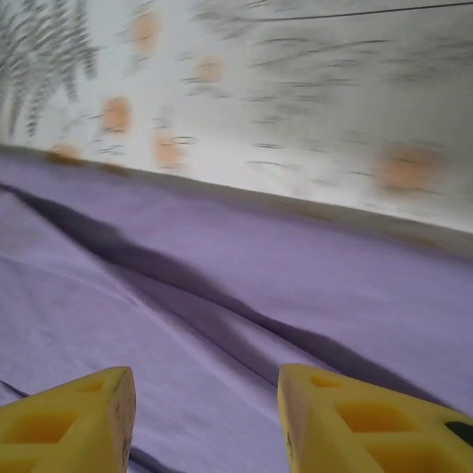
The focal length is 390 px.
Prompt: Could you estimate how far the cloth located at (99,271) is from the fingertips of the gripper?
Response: It measures 12.4cm.

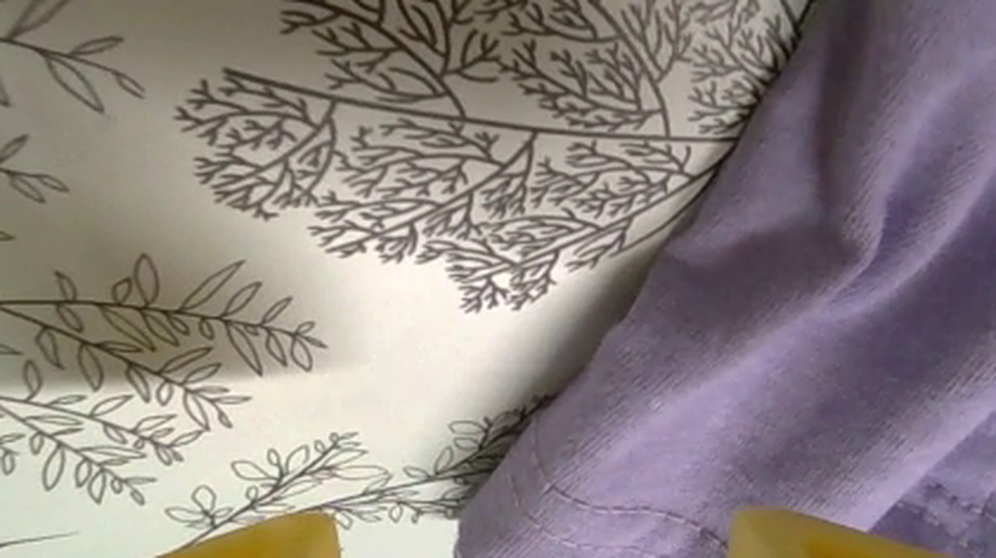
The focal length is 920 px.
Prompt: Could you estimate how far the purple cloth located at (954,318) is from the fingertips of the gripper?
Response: It measures 6.0cm.

